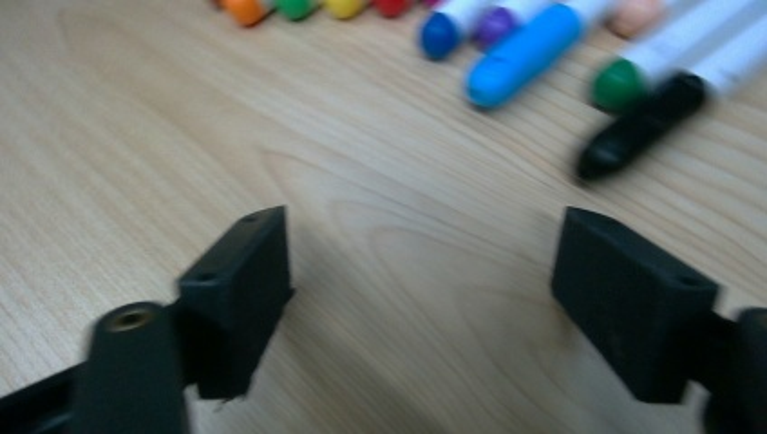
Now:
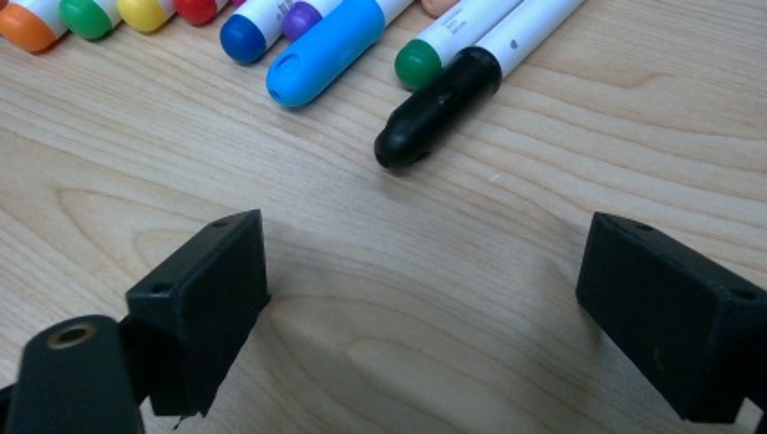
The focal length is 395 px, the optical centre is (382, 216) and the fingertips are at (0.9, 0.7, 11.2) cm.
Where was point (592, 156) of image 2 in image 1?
out of view
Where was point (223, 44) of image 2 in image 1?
[422, 38]
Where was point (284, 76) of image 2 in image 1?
[485, 78]
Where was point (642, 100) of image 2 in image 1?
out of view
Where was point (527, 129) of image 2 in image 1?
[726, 164]
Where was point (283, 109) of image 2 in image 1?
[469, 107]
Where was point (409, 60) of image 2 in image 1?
[612, 78]
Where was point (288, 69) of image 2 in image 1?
[488, 71]
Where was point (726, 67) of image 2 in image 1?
out of view
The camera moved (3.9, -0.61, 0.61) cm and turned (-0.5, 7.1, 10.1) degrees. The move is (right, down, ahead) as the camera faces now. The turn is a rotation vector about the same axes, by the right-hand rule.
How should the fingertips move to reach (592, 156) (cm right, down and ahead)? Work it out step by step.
Match in image 1: out of view, so can't triangulate
Estimated depth ≈ 12.0 cm
Right of the camera = (x - centre x) * depth / focal length = (592 - 382) * 12.0 / 395 = 6.4 cm
Down from the camera = (y - centre y) * depth / focal length = (156 - 216) * 12.0 / 395 = -1.8 cm
Offset = (right, down, depth) - fingertips = (6.4, -1.8, 12.0) - (0.9, 0.7, 11.2) = (5.5, -2.5, 0.8) cm
Between the fingers? no
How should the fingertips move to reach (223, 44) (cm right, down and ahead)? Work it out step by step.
Match in image 1: (422, 38)
Lens distortion: small
Corrected for the turn = (422, 38) rotated by (0.5, -7.1, -10.1) degrees = (341, 34)
Parallax in x = 341 - 223 = 118 px
Pixels from centre = 341 - 382 = -41 px
Depth = (focal length * move right - pixels from centre * move ahead) / parallax = (395 * 3.9 - (-41) * 0.61) / 118 = (1540.5 - (-25.01)) / 118 = 1565.51 / 118 = 13.3 cm
Right of the camera = (x - centre x) * depth / focal length = (223 - 382) * 13.3 / 395 = -5.4 cm
Down from the camera = (y - centre y) * depth / focal length = (44 - 216) * 13.3 / 395 = -5.8 cm
Offset = (right, down, depth) - fingertips = (-5.4, -5.8, 13.3) - (0.9, 0.7, 11.2) = (-6.3, -6.5, 2.1) cm
Between the fingers? no
